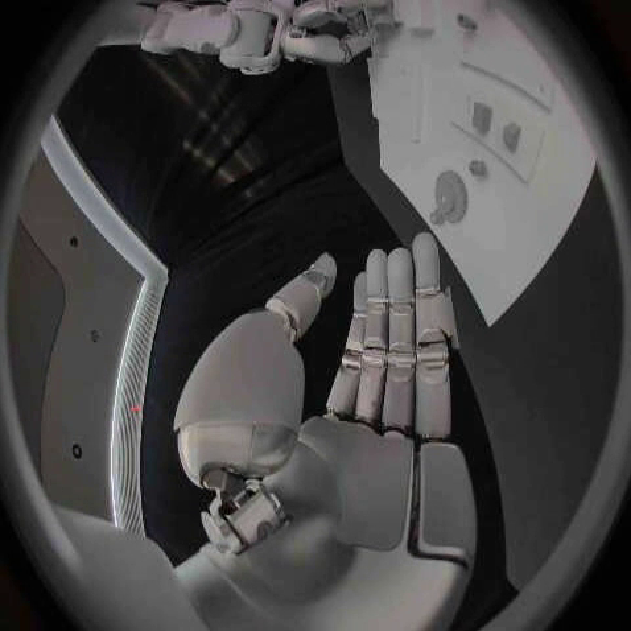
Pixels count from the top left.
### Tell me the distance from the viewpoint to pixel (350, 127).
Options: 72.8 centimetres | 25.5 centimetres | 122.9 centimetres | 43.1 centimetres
43.1 centimetres

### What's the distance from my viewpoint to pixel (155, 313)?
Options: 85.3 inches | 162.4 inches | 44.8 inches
44.8 inches

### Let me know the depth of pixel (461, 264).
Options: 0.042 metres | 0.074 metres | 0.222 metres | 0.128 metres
0.222 metres

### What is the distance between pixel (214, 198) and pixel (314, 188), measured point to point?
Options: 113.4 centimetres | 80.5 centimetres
80.5 centimetres

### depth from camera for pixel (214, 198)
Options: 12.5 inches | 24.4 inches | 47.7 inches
47.7 inches

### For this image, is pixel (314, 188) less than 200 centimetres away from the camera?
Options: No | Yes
Yes

